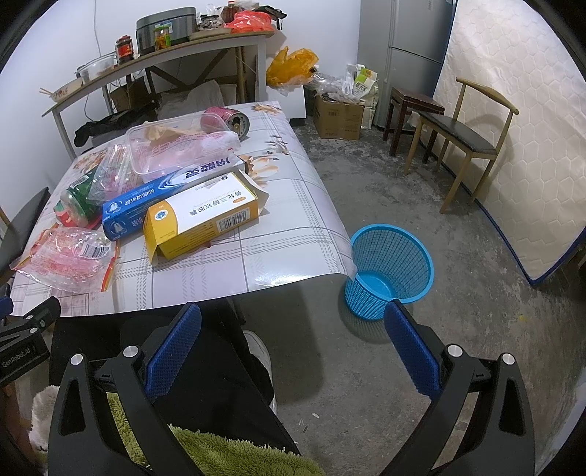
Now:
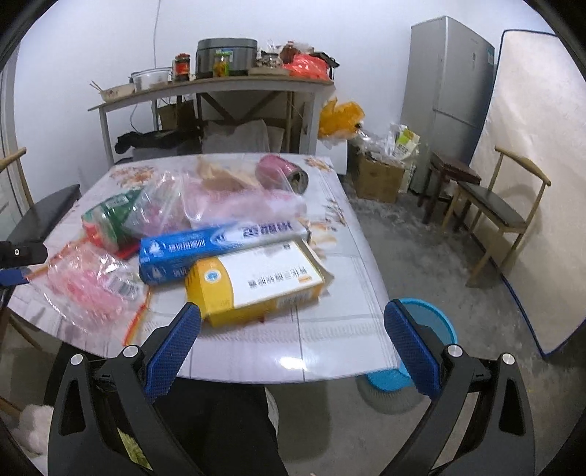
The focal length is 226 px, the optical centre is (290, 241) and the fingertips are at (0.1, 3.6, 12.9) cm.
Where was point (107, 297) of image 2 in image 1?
[84, 262]
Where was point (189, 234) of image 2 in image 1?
[141, 187]
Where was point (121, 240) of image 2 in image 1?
[88, 212]
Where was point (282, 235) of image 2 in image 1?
[220, 169]
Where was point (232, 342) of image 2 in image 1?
[183, 269]
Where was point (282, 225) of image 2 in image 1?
[220, 162]
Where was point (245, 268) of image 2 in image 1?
[187, 202]
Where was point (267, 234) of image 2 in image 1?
[206, 171]
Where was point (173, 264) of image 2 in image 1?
[130, 216]
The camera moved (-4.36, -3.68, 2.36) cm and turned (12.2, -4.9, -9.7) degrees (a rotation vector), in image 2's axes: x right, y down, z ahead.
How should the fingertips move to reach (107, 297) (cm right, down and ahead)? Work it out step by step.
Match in image 1: (84, 262)
Lens distortion: too large to triangulate
Depth by eye ≈ 18.5 cm
Right of the camera ≈ -20.3 cm
Down from the camera ≈ 6.3 cm
From the fingertips = (right, down, depth) − fingertips = (-20.3, 6.3, 18.5) − (0.1, 3.6, 12.9) = (-20.4, 2.7, 5.6) cm
Would the fingertips close on that exact spot? no
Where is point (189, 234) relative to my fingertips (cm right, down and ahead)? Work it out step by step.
Match in image 1: (141, 187)
Lens distortion: too large to triangulate
Depth by eye ≈ 24.3 cm
Right of the camera ≈ -11.6 cm
Down from the camera ≈ -0.9 cm
From the fingertips = (right, down, depth) − fingertips = (-11.6, -0.9, 24.3) − (0.1, 3.6, 12.9) = (-11.7, -4.5, 11.4) cm
Would the fingertips close on that exact spot? no
